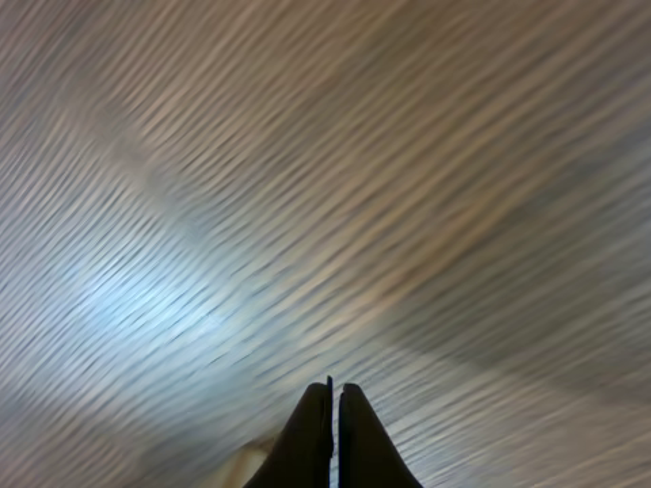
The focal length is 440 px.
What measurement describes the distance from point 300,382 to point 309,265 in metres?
0.035

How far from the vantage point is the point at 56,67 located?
117 mm

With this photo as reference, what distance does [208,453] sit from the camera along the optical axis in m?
0.138

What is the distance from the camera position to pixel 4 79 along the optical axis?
122 millimetres

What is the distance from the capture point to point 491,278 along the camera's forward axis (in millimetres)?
105

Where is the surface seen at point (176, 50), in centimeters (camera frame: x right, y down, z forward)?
(-3.7, -4.8, 10.9)

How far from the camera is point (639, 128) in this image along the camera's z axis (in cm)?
9.0

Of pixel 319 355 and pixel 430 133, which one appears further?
pixel 319 355

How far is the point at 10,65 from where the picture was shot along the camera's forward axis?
12.1cm

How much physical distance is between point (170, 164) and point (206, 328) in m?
0.047

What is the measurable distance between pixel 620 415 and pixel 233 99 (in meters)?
0.123

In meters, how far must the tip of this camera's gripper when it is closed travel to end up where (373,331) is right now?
0.026

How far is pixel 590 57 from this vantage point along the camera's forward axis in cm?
8.9

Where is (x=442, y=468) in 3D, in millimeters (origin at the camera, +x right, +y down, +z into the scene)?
(33, 62, 121)

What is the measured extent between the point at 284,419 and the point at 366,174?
75 millimetres

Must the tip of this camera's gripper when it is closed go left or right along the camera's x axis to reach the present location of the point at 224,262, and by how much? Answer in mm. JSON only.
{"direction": "left", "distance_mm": 29}

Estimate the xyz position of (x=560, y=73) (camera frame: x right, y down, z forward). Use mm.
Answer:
(50, -36, 91)

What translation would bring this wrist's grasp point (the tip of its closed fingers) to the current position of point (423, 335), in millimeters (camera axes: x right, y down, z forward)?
(23, -11, 18)

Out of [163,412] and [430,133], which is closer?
[430,133]

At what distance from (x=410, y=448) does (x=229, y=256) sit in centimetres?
7.3

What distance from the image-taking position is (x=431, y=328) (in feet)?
0.366

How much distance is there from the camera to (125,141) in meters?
0.118

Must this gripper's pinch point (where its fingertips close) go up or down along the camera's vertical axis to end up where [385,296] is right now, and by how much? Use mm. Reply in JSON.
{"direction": "up", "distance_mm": 21}

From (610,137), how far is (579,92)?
1.2 centimetres

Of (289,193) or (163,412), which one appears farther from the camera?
(163,412)
